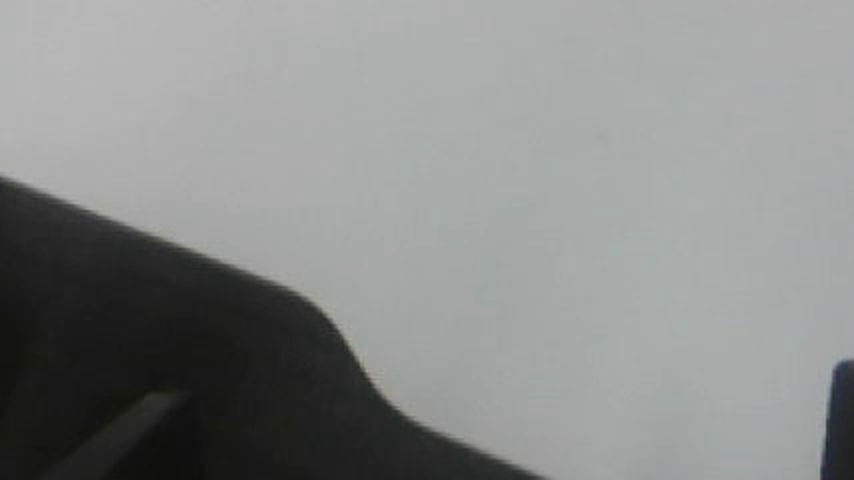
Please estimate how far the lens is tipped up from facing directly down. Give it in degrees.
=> about 18 deg
